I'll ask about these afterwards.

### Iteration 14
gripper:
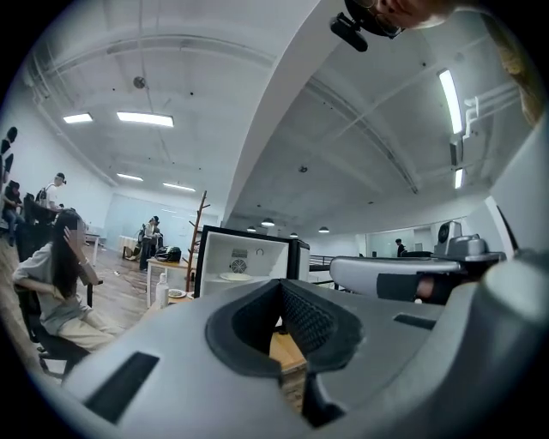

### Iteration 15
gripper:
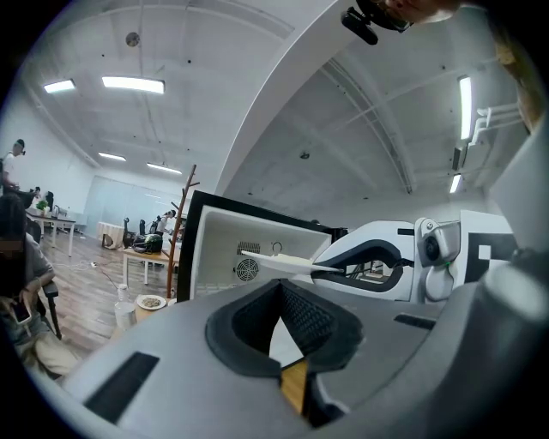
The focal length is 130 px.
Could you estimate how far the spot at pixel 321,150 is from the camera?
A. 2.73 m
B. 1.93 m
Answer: A
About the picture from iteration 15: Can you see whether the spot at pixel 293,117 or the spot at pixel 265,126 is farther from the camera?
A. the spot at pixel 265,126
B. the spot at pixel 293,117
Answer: B
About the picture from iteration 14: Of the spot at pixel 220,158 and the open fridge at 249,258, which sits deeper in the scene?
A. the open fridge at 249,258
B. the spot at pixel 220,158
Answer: B
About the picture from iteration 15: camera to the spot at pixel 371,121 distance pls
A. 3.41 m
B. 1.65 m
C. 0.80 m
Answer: B
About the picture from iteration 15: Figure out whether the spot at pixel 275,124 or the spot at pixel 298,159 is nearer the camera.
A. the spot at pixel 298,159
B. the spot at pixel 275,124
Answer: B
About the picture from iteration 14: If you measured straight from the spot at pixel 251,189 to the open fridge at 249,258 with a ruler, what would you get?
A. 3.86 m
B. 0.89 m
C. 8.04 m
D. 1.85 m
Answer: A
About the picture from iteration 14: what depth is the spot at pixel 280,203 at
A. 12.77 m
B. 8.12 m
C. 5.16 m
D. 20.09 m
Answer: C
